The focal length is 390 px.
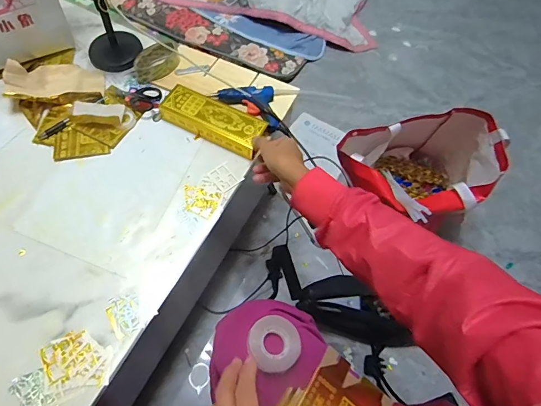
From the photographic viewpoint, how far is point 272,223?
104.6cm

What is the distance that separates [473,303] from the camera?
341mm

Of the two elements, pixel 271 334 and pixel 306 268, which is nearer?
pixel 271 334

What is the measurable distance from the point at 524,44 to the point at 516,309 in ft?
4.12

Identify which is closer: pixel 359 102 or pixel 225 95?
pixel 225 95

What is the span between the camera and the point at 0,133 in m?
0.67

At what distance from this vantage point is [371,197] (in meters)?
0.48

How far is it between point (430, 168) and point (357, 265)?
663mm

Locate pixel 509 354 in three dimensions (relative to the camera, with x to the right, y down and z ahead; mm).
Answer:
(167, 106, 300)

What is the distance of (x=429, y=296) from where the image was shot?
15.49 inches

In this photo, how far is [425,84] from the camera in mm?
1253

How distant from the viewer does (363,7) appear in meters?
1.37

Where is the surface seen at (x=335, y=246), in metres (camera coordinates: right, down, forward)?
(0.077, 0.051, 0.485)

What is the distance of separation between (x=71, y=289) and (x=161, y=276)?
0.427 ft

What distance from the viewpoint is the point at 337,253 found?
48.8 centimetres

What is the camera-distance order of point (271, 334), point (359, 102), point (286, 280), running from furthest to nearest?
point (359, 102)
point (286, 280)
point (271, 334)

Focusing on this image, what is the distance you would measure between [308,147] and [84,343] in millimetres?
799

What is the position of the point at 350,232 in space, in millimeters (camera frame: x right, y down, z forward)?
(91, 33, 467)

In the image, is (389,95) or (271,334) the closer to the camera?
(271,334)

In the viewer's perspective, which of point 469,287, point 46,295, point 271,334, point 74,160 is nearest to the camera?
point 469,287

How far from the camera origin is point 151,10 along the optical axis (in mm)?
1304

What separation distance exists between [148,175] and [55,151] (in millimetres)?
178

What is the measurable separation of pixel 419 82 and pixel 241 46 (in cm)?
58.1
